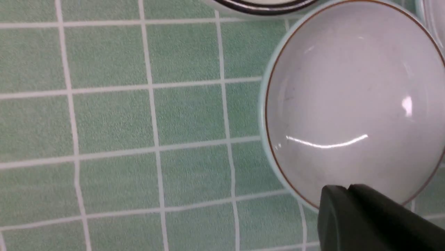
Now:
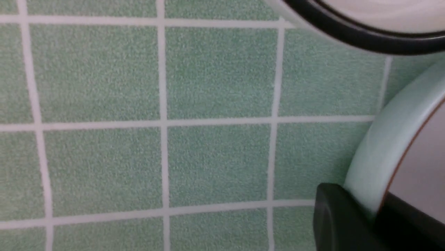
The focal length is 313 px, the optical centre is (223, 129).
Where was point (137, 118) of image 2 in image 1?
[132, 83]
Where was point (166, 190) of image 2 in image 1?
[155, 132]
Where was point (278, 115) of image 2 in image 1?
[224, 77]
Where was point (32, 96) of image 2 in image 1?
[65, 71]
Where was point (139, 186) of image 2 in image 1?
[136, 130]
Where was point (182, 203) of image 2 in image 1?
[166, 141]
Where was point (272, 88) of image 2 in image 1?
[218, 60]
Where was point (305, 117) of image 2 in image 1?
[242, 78]
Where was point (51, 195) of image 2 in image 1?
[78, 139]
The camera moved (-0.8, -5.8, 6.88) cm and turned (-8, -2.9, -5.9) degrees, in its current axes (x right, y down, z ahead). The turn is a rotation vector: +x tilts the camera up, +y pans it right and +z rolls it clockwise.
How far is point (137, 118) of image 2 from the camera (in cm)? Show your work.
In image 1: (132, 83)
Lens distortion: small
Without the rotation = (132, 83) rotated by (8, 2.9, 5.9) degrees = (154, 29)
Disparity in y = 29 − 118 = -89 px
Pixels from centre = 29 − 129 = -100 px
Depth = (focal length × move down − pixels from centre × move ahead) ÷ disparity = (313 × (-5.8) − (-100) × 6.88) ÷ (-89) = (-1815.4 − (-688)) ÷ (-89) = -1127.4 ÷ (-89) = 12.7 cm
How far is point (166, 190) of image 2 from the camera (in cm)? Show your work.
In image 1: (155, 132)
Lens distortion: small
Without the rotation = (155, 132) rotated by (8, 2.9, 5.9) degrees = (173, 82)
Disparity in y = 82 − 190 = -108 px
Pixels from centre = 82 − 129 = -47 px
Depth = (focal length × move down − pixels from centre × move ahead) ÷ disparity = (313 × (-5.8) − (-47) × 6.88) ÷ (-108) = (-1815.4 − (-323.36)) ÷ (-108) = -1492.04 ÷ (-108) = 13.8 cm
